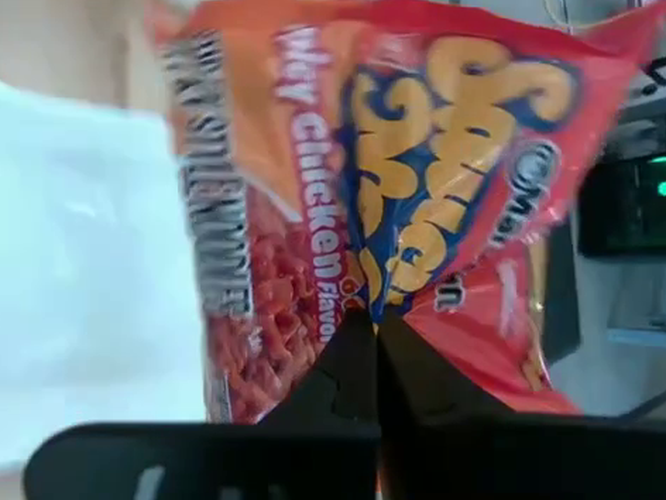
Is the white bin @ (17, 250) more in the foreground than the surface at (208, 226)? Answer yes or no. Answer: No.
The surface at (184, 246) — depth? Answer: 0.273 meters.
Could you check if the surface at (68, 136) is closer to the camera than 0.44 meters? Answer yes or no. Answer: Yes.
